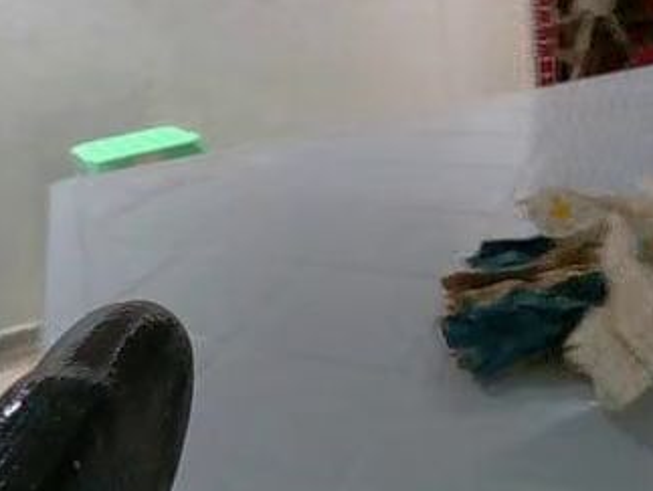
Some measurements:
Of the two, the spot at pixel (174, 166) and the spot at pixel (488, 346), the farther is the spot at pixel (174, 166).
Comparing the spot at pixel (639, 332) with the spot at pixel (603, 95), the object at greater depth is the spot at pixel (603, 95).
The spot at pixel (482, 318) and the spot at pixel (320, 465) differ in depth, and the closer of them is the spot at pixel (320, 465).
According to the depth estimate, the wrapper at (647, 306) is 336 mm from the camera.
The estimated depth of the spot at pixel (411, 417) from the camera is 321 mm.
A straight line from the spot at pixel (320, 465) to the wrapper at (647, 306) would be 152 mm long.
